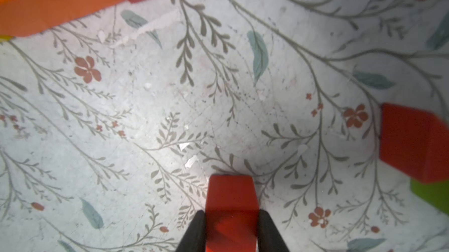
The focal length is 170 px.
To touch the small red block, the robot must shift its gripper 0.2cm to the left, 1.3cm up and 0.3cm forward.
